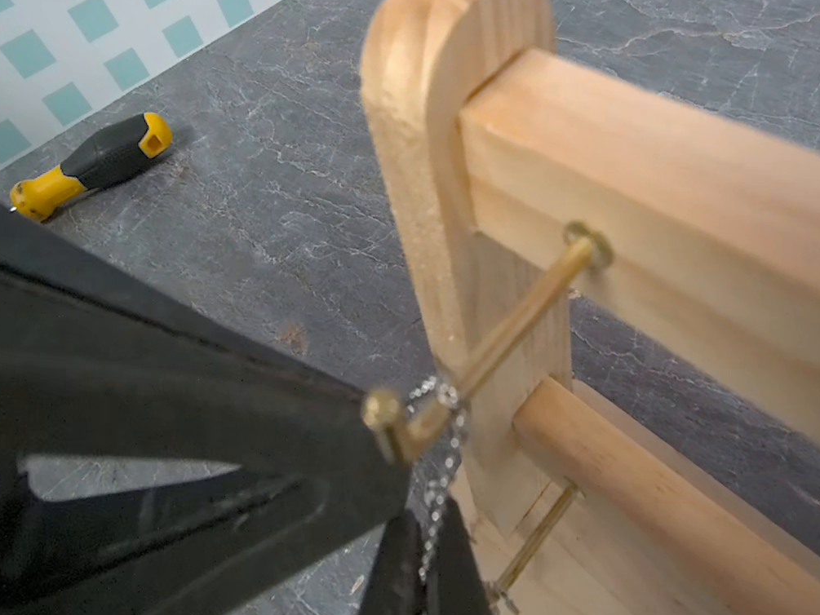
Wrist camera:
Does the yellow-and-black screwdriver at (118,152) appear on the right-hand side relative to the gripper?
no

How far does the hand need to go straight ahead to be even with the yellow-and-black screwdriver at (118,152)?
11.5 inches.

